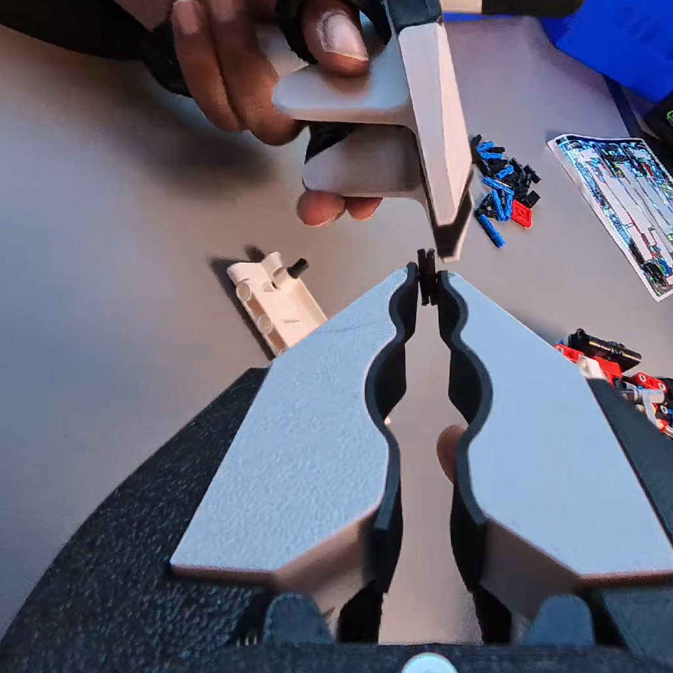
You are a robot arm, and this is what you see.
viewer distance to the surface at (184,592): 2.6 inches
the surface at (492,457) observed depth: 3.0 inches
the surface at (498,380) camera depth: 3.6 inches
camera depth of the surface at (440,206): 5.9 inches
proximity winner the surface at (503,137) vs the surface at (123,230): The surface at (123,230)
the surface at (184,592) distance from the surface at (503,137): 15.7 inches
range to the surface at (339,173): 8.0 inches
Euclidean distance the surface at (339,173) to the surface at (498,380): 5.3 inches
